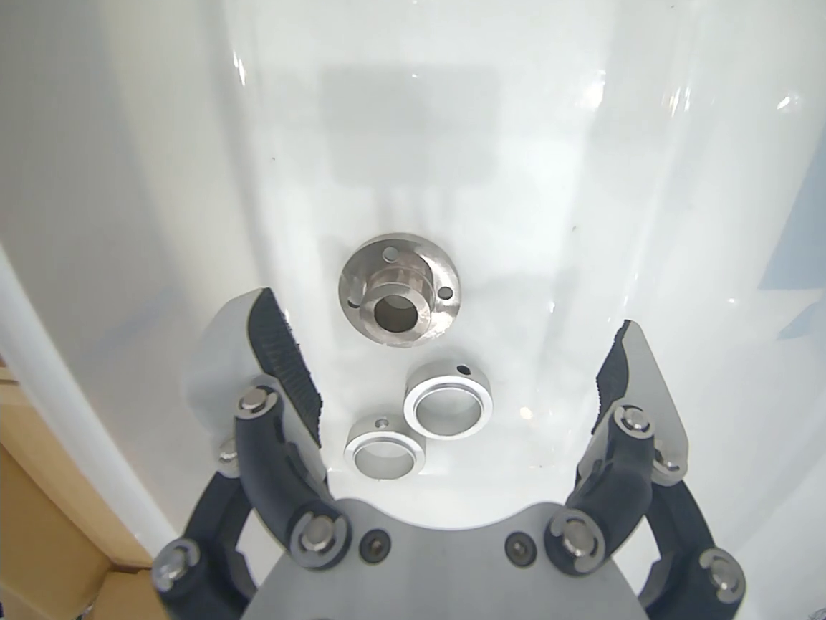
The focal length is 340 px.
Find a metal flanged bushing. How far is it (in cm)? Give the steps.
Pixel: (399, 296)
Endpoints: (339, 290), (459, 290)
Size in the image = 459 - 339 = 120 px
Physical size ≈ 5.5 cm
Depth = focal length × physical size / size in the image = 340 × 5.5 / 120 = 15.6 cm
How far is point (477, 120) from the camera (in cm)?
13.2
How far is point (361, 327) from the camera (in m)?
0.16
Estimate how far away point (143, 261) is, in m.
0.14
